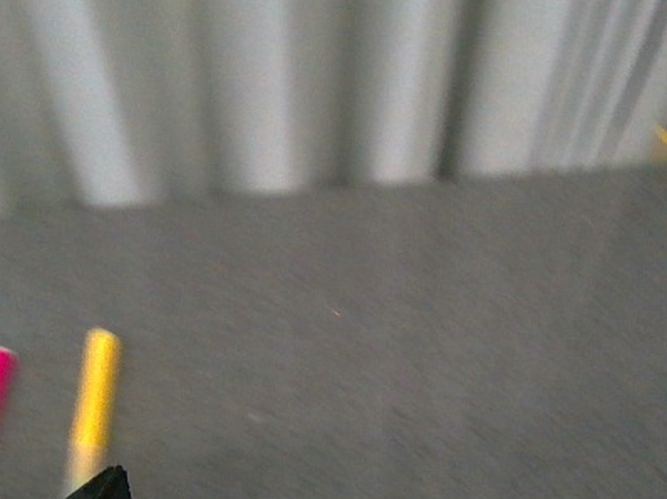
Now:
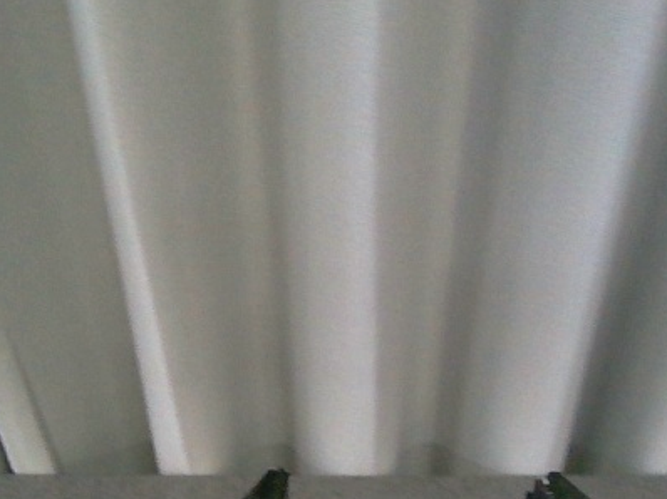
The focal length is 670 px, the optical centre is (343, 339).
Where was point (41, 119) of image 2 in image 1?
out of view
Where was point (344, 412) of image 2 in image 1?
[103, 150]
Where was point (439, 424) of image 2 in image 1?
[206, 167]
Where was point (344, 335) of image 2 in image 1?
[82, 69]
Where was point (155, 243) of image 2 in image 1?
out of view
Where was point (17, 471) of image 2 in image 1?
out of view
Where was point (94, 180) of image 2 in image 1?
out of view
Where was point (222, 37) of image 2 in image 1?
out of view
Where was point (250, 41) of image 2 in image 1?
out of view
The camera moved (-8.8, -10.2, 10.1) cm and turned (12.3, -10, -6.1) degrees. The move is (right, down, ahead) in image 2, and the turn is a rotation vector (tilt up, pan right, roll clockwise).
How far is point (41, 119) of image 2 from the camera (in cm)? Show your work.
Match in image 1: out of view, so can't triangulate
Depth by eye ≈ 42.2 cm
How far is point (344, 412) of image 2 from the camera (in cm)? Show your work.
Match in image 1: (103, 150)
Lens distortion: small
Corrected for the turn = (103, 150) rotated by (-12.3, 10, 6.1) degrees = (247, 287)
Shift in y = 287 - 412 = -125 px
Pixels from centre = 287 - 339 = -52 px
Depth = (focal length * move down - pixels from centre * move ahead) / shift = (670 * (-10.2) - (-52) * 10.1) / (-125) = (-6834 - (-525.2)) / (-125) = -6308.8 / (-125) = 50.5 cm
